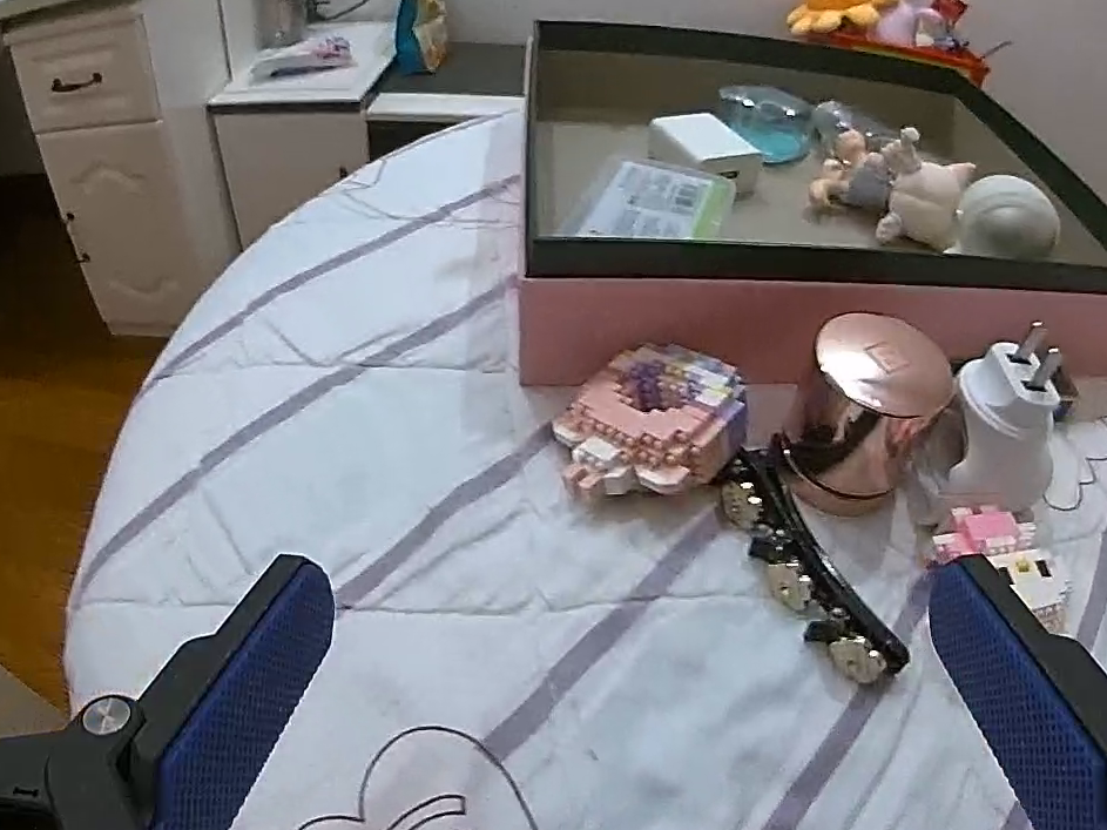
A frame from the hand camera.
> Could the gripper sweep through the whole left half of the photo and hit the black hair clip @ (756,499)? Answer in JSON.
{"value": "no"}
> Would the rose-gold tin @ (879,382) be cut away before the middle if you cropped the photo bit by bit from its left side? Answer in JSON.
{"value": "no"}
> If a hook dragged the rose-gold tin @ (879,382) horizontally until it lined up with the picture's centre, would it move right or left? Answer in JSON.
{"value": "left"}
